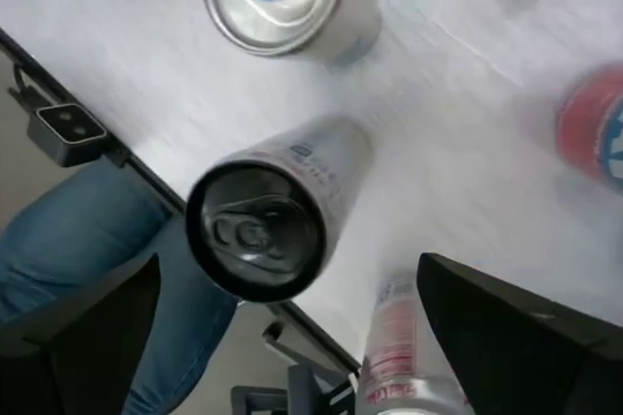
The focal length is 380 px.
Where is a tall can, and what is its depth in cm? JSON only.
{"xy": [272, 200], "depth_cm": 12.7}
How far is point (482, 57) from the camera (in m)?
0.22
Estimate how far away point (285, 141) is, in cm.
15.1
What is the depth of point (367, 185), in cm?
27.1
